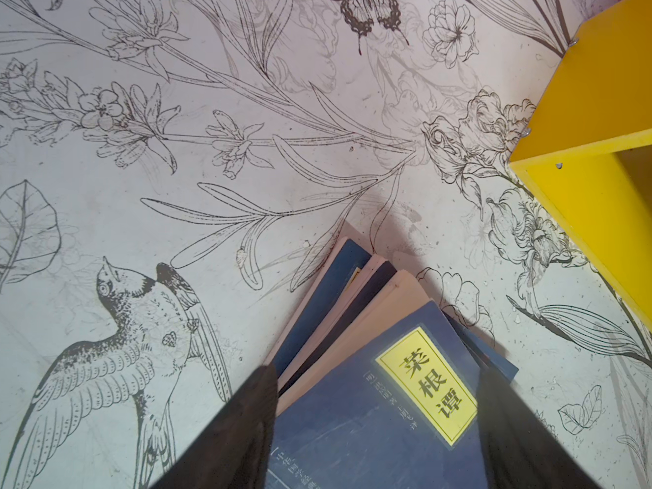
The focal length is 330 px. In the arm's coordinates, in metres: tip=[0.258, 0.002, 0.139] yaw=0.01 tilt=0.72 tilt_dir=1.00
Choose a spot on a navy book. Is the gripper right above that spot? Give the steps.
Navy book: pixel (379, 433)
Spot straight below the gripper: (280, 307)
Error right in the image ~ 0.053 m
Error up in the image ~ -0.067 m
Image right, in the arm's axes = (cos(yaw), sin(yaw)) = (cos(0.01), sin(0.01)) = (1.000, 0.010)
Image up, in the arm's axes = (-sin(yaw), cos(yaw)) = (-0.010, 1.000)
Move = error right * image right + error up * image up = 0.053 * (1.000, 0.010) + (-0.067) * (-0.010, 1.000) = (0.054, -0.066) m
Target = tip + move = (0.258, 0.002) + (0.054, -0.066) = (0.312, -0.064) m
Length of the move = sqrt(0.054**2 + (-0.066)**2) = 0.085 m
Lined up (within 0.02 m)? 0.085 >= 0.02, so no
